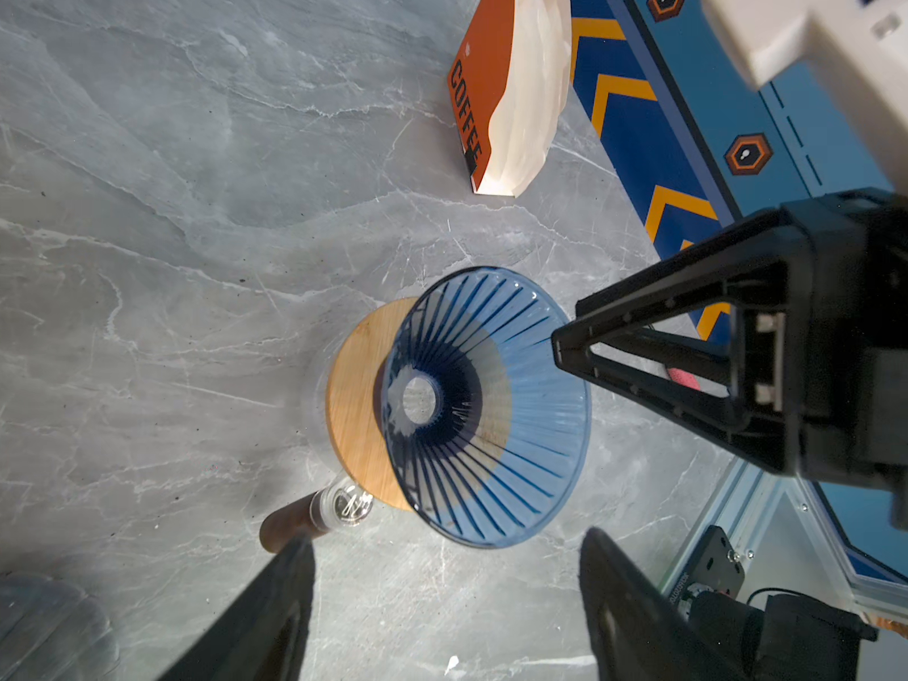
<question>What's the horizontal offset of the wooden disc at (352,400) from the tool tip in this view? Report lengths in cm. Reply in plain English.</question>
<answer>From here, 4.3cm to the left.</answer>
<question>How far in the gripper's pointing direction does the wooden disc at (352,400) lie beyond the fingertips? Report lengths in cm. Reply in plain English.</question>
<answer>The wooden disc at (352,400): 8.4cm.</answer>
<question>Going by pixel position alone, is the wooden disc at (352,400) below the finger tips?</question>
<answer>No.</answer>
